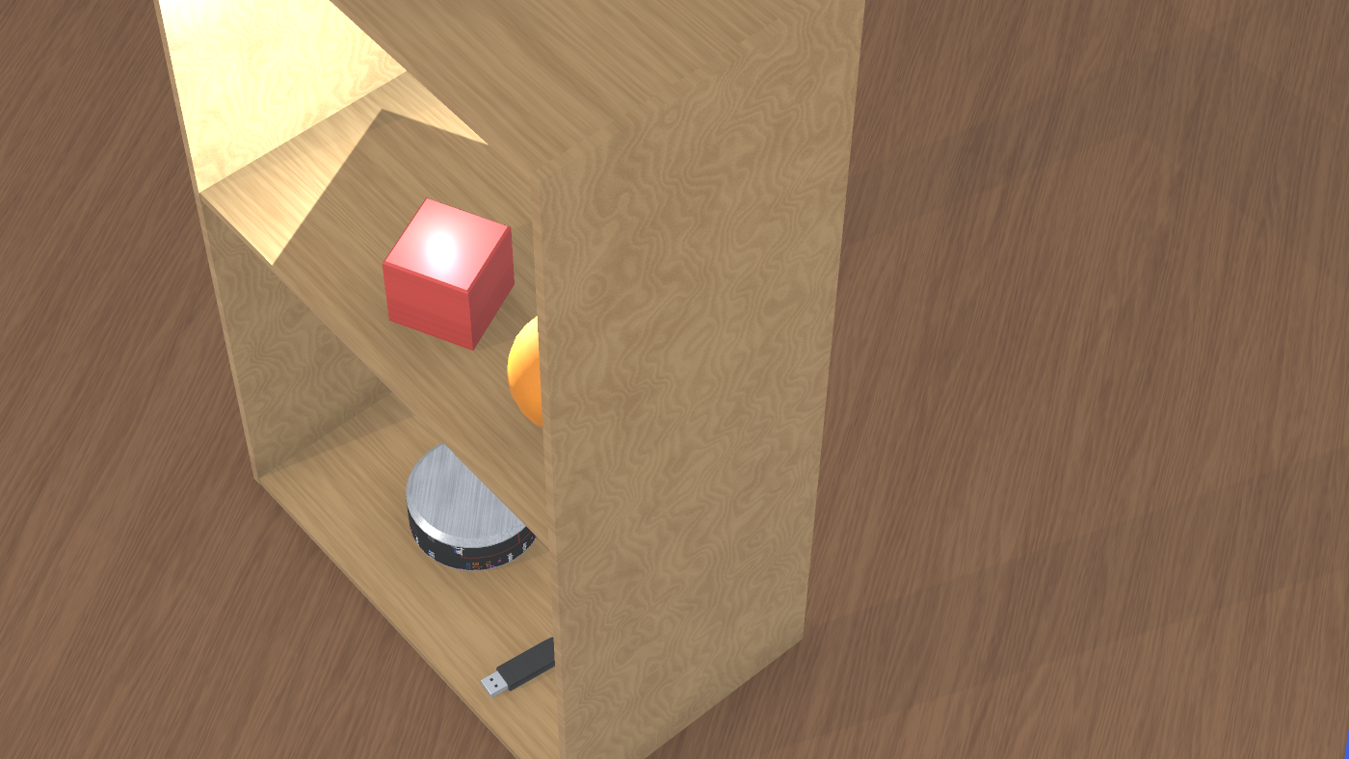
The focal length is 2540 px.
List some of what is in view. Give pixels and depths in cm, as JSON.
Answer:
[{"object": "can", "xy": [461, 515], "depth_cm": 157.5}, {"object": "plug", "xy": [521, 668], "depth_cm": 154.1}]

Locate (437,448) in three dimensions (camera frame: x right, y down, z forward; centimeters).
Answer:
(-14.9, 4.4, 160.6)

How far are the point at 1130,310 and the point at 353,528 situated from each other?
547mm

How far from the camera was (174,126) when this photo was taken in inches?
71.85

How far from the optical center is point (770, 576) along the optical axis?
1476 mm

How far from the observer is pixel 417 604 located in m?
1.577

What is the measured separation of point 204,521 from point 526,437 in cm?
38.4

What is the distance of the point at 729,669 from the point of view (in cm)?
152.3

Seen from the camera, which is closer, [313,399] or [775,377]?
[775,377]

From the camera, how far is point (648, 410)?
1243mm

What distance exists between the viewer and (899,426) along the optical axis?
65.80 inches

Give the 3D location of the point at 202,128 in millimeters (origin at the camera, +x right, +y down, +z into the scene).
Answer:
(-256, -136, 1380)

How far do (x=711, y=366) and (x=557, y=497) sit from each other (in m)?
0.101

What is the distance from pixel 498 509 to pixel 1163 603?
1.376 ft

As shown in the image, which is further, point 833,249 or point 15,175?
point 15,175

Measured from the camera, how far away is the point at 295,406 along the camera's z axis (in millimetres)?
1610

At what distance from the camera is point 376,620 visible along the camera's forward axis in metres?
1.576

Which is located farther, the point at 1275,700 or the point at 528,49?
the point at 1275,700
